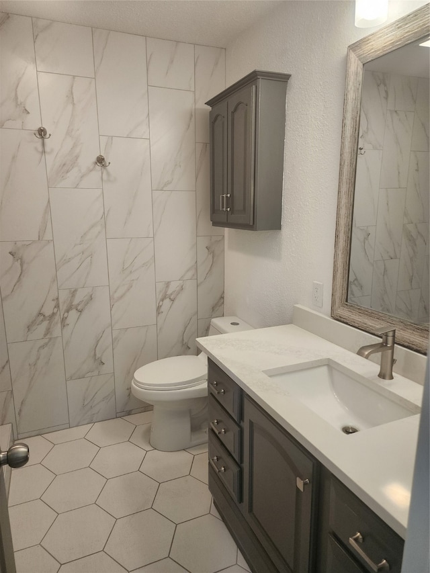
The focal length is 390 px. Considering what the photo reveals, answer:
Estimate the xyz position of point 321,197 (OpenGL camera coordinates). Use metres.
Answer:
(0.48, 0.40, -1.77)

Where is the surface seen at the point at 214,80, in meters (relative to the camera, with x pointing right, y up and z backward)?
(0.00, 1.35, -2.55)

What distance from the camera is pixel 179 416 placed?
232cm

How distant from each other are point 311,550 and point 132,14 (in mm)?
2488

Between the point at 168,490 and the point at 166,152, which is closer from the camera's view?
the point at 168,490

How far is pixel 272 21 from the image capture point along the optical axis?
2018mm

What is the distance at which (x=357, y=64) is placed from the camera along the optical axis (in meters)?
1.48

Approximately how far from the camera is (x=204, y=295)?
2.79m

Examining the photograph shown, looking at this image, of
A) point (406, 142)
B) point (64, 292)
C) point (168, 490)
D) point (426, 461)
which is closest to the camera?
point (426, 461)

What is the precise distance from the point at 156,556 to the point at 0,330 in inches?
59.3

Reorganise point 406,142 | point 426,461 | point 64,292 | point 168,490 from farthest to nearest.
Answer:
1. point 64,292
2. point 168,490
3. point 406,142
4. point 426,461

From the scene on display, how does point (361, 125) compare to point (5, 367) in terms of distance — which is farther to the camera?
point (5, 367)

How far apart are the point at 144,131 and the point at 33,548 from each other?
2252 millimetres

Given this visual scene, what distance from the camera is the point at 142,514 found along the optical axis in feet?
6.10

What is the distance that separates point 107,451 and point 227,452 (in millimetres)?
1009

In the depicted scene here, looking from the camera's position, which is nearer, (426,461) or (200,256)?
(426,461)

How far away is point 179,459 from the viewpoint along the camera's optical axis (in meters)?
2.27

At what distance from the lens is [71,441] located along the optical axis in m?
2.43

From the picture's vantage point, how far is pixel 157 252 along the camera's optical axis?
8.51 feet

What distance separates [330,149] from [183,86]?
124cm

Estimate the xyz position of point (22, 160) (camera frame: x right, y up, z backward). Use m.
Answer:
(-1.09, 0.71, -2.20)

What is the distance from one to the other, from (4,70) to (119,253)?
1.16 m

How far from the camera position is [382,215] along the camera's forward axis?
144 cm
